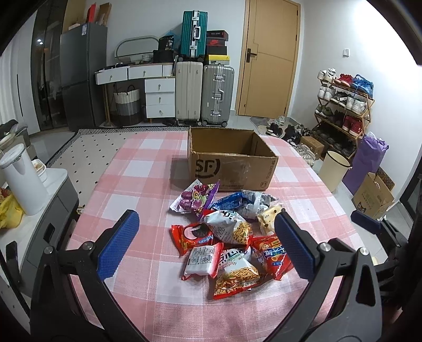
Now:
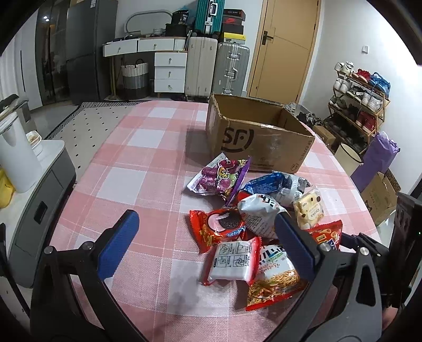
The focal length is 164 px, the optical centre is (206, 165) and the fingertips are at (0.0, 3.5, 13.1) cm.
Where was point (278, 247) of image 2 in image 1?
[238, 250]
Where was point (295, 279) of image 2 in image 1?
[250, 274]
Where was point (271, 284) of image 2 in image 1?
[230, 277]
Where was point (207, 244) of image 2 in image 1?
[184, 249]
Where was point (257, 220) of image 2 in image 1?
[221, 230]
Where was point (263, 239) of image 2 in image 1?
[227, 244]
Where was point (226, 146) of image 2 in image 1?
[199, 174]
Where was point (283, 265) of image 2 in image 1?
[239, 263]
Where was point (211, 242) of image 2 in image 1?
[187, 247]
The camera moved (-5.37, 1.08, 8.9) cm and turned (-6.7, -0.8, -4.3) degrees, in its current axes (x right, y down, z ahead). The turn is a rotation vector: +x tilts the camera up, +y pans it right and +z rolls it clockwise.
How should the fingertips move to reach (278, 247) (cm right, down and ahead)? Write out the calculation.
Same point in image 1: (238, 250)
Lens distortion: too large to triangulate
Depth by eye ≈ 20.1 cm
Right of the camera ≈ 10.6 cm
Down from the camera ≈ 12.2 cm
From the fingertips = (right, down, depth) - fingertips = (10.6, 12.2, 20.1) - (0.0, 3.5, 13.1) = (10.6, 8.7, 7.0) cm
Would closing now pinch that exact spot? no
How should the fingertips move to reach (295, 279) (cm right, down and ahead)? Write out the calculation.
Same point in image 1: (250, 274)
Lens distortion: too large to triangulate
Depth by eye ≈ 15.5 cm
Right of the camera ≈ 12.0 cm
Down from the camera ≈ 15.5 cm
From the fingertips = (right, down, depth) - fingertips = (12.0, 15.5, 15.5) - (0.0, 3.5, 13.1) = (12.0, 12.0, 2.4) cm
Would closing now pinch that exact spot? no
